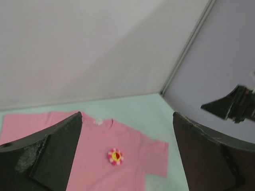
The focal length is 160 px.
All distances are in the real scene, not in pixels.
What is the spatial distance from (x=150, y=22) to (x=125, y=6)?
158mm

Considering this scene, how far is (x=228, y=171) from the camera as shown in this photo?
6.7 centimetres

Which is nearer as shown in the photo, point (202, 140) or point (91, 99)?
point (202, 140)

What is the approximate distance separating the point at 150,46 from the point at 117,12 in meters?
0.271

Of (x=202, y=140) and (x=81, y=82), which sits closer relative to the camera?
(x=202, y=140)

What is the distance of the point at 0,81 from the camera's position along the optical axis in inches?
22.83

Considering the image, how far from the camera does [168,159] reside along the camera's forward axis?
0.738 meters

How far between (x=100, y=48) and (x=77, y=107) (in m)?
0.323

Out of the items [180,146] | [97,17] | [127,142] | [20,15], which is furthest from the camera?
[127,142]

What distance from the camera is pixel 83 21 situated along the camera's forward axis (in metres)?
0.582

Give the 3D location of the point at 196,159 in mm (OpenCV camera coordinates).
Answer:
(43, 40, 98)

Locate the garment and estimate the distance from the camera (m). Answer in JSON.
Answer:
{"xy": [135, 143], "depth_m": 0.739}

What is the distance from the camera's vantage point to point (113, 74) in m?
0.836

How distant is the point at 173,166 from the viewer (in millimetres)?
718

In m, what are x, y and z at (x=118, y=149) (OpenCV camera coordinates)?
(-0.047, 0.233, 0.680)

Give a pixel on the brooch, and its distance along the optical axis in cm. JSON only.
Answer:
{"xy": [115, 156], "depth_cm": 64.2}

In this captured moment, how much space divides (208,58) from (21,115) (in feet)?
3.252

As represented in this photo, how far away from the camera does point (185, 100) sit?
1042 millimetres

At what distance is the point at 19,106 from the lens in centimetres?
68.0
